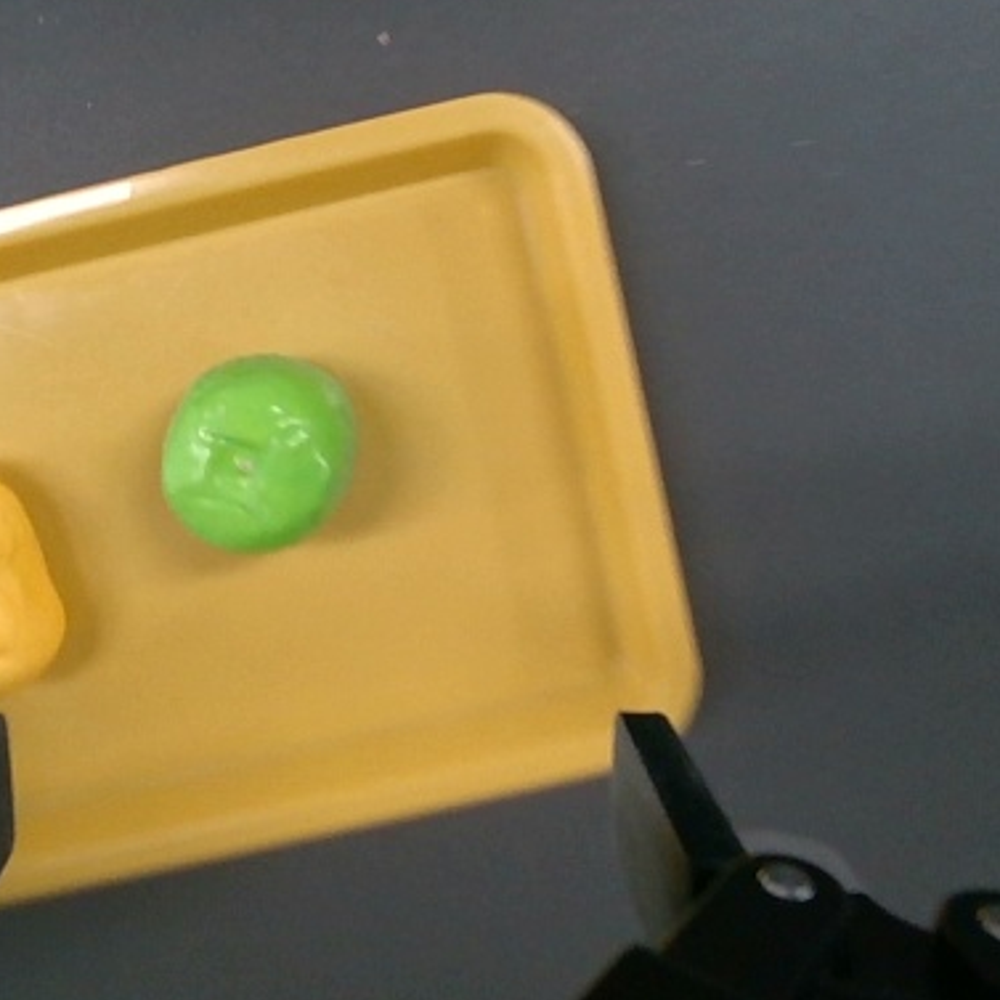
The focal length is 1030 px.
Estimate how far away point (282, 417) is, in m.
0.36
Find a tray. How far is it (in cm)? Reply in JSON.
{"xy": [444, 651], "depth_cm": 42.5}
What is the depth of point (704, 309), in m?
0.42
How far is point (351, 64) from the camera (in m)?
0.41
